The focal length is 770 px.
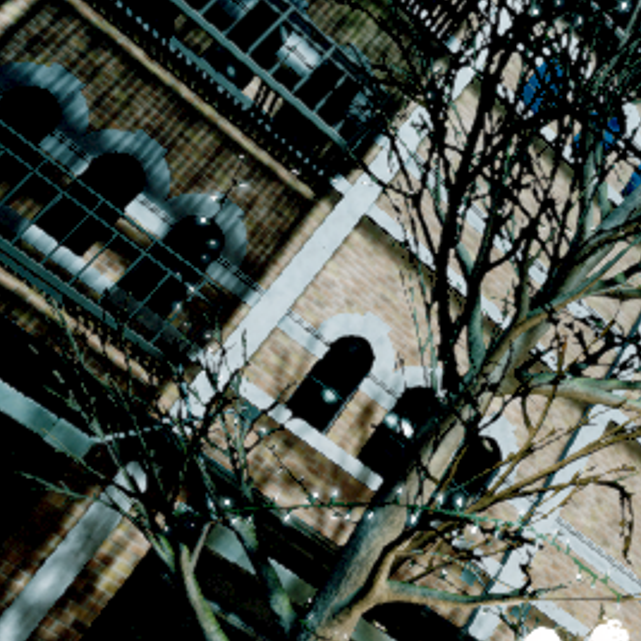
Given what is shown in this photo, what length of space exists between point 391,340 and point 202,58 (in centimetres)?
369

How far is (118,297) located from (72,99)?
209 cm

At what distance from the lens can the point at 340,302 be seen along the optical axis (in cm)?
879

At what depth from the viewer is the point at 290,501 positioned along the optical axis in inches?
326

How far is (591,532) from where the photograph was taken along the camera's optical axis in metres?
9.02

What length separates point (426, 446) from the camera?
4594 millimetres

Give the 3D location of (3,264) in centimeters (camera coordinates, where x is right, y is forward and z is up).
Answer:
(-274, 774, 50)

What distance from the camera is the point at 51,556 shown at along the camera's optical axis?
759 centimetres

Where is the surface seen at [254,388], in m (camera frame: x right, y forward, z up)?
(-0.60, 8.32, -0.72)

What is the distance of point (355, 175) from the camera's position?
9091 mm

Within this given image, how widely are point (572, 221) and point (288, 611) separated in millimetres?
6967

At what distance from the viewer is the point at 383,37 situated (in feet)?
31.1

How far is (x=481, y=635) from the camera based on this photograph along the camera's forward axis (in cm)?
832

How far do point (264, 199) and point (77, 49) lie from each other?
2.34 meters

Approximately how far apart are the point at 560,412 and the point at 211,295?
4387 millimetres

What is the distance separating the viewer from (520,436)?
9.01 metres

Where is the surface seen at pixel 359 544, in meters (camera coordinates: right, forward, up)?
(0.26, 4.43, -1.29)
